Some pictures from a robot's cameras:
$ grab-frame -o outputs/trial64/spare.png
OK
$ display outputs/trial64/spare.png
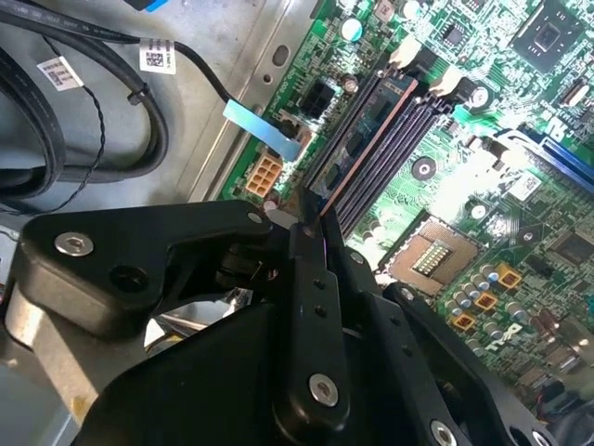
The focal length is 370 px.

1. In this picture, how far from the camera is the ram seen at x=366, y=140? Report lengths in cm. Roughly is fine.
17 cm from the camera.
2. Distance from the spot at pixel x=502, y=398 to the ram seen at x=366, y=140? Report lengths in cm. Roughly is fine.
roughly 11 cm
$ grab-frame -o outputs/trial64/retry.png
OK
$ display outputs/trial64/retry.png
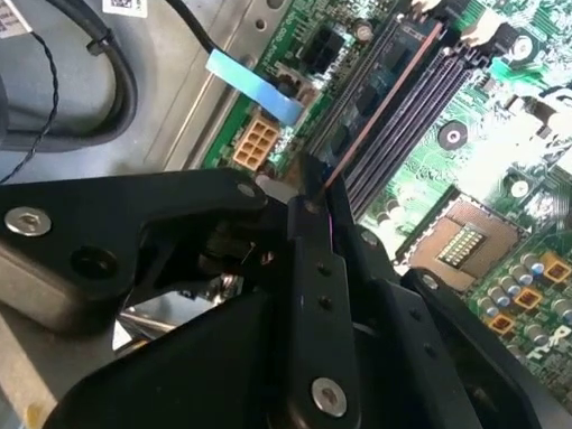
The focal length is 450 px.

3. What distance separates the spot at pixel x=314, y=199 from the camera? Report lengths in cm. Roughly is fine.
The depth is 13 cm.
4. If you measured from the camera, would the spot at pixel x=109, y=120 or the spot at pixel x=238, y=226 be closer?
The spot at pixel x=238, y=226 is closest.
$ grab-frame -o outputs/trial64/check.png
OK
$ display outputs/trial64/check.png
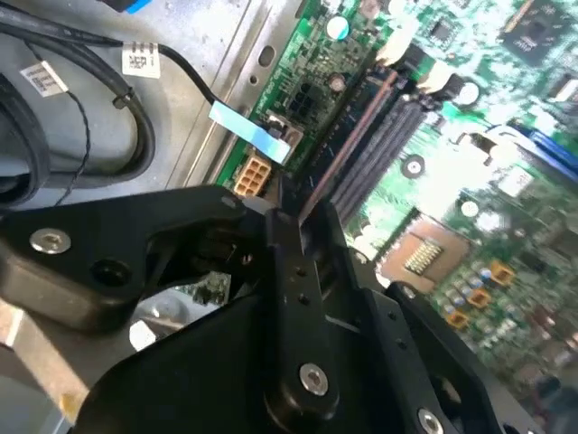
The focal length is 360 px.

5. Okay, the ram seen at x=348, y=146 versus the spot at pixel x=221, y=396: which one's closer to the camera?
The spot at pixel x=221, y=396, by the look of it.
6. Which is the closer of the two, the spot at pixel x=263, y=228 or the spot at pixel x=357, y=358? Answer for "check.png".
The nearer one is the spot at pixel x=357, y=358.
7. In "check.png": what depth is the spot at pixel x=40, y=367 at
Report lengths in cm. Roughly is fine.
It's roughly 6 cm from the lens.
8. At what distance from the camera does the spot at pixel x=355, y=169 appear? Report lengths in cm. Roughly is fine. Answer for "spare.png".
Close to 17 cm.
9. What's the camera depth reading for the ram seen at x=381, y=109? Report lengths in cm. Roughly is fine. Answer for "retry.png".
Roughly 16 cm.
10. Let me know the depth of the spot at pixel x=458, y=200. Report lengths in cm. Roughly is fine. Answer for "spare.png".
About 19 cm.
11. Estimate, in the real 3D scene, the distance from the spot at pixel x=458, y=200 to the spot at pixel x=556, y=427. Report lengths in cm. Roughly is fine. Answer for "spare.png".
I get 14 cm.
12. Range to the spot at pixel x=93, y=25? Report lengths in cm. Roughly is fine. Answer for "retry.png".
The depth is 15 cm.
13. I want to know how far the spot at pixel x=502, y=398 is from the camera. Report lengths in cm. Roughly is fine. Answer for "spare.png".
Depth: 9 cm.
